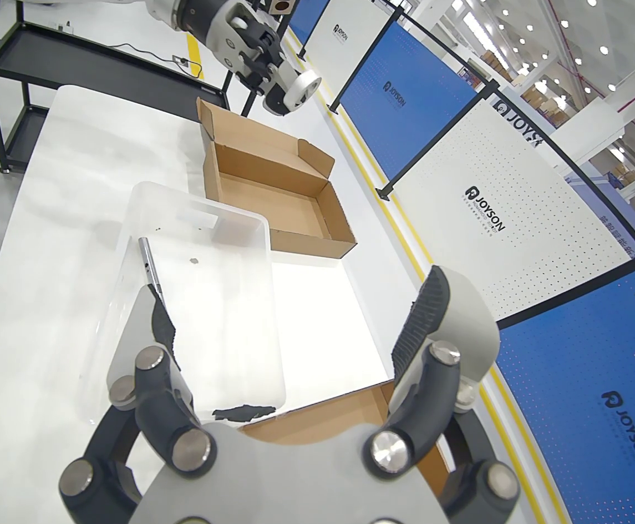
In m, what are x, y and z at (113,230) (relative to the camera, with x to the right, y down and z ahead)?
(-0.308, -0.045, 0.380)

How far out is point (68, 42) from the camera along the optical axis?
773 millimetres

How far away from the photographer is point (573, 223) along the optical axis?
5.035ft

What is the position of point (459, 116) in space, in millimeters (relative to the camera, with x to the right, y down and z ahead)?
(1045, -1060, 1965)

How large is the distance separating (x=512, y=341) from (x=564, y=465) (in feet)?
2.282

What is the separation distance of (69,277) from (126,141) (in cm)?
30.9

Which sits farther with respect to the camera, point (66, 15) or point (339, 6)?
point (339, 6)

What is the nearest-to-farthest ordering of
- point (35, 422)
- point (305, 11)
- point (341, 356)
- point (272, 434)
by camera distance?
point (35, 422) < point (272, 434) < point (341, 356) < point (305, 11)

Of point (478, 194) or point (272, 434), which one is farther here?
point (478, 194)

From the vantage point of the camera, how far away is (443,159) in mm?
2030

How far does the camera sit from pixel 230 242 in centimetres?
48.7

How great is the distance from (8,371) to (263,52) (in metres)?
0.426

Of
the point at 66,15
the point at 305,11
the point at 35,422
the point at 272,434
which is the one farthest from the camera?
the point at 305,11

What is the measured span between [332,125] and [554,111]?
3.236 m

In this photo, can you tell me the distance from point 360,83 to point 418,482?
319.4cm

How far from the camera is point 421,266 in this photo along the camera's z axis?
2.133 metres

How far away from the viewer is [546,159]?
1670mm

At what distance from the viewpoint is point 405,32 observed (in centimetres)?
225.8

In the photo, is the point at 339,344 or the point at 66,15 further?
the point at 66,15

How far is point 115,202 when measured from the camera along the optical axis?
1.331 ft

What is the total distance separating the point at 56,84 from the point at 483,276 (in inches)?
89.06

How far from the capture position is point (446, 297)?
87 millimetres

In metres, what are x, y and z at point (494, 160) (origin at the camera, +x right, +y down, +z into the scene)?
(1.175, -0.661, 1.792)
